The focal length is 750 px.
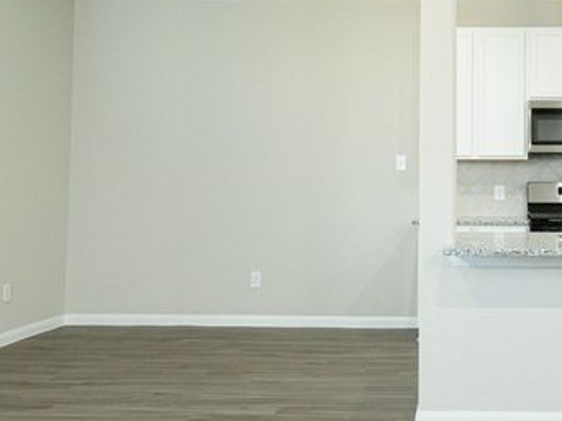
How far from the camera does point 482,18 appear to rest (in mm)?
5880

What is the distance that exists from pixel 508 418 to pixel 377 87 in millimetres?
3488

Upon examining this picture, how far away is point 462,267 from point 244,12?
377 cm

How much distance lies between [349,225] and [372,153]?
63cm

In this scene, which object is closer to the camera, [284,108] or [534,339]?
[534,339]

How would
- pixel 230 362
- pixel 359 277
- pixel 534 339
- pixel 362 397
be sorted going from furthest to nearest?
pixel 359 277 → pixel 230 362 → pixel 362 397 → pixel 534 339

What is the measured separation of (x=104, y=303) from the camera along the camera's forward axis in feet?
22.5

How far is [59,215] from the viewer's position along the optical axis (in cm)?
681

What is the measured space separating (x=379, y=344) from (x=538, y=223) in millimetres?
1514

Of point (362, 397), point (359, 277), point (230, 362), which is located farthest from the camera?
point (359, 277)

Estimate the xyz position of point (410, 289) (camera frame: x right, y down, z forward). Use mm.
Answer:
(1089, 656, 6189)

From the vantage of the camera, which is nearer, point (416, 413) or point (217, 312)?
point (416, 413)

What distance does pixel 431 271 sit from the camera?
357cm

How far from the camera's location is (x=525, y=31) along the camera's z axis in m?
5.44

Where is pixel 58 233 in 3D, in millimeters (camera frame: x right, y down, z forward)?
(-1689, 199, 6797)

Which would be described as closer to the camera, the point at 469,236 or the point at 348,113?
the point at 469,236

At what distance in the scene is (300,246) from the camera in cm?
644

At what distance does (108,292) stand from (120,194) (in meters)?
0.82

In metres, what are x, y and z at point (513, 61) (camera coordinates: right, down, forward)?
(1.75, -1.13, 5.48)

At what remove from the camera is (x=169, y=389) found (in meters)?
4.64

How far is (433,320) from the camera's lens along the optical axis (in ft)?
11.7

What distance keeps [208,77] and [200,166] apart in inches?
29.0

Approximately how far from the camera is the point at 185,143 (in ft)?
22.0
